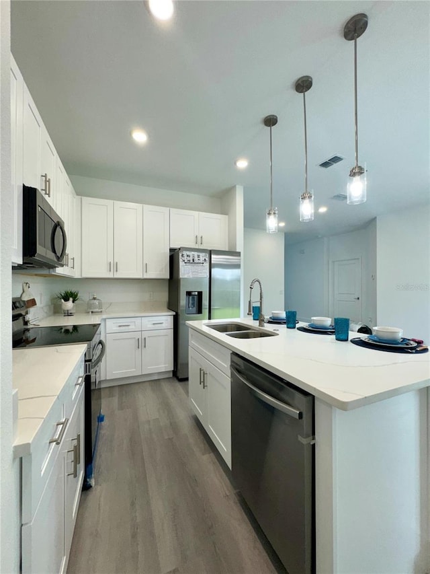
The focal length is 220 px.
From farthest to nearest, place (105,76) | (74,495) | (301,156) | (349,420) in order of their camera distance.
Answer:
(301,156) > (105,76) > (74,495) > (349,420)

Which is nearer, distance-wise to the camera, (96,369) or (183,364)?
(96,369)

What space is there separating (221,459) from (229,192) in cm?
354

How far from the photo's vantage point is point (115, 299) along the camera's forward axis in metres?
3.45

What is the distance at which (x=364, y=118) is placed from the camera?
2.09 m

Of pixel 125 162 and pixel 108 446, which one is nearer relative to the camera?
pixel 108 446

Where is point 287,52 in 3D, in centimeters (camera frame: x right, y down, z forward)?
(48, -153, 147)

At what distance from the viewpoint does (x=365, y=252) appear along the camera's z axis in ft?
19.5

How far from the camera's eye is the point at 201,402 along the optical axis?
1899 mm

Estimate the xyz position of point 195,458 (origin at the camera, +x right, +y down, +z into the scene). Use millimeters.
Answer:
(-144, 1291, 1690)

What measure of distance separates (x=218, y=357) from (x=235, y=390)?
28cm

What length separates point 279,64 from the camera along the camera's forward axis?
5.07 feet

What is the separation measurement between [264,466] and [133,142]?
2997mm

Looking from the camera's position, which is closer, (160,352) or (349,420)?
(349,420)

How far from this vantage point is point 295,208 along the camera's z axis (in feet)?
15.0

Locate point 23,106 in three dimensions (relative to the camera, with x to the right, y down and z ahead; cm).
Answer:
(-105, -99, 123)

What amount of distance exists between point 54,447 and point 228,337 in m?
1.02

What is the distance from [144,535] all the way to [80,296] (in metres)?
2.85

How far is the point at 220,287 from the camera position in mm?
3297

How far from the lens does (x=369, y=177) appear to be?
3.34 meters

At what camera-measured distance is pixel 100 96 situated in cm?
183

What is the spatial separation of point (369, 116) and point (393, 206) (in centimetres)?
321

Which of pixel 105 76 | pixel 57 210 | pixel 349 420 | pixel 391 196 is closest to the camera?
pixel 349 420
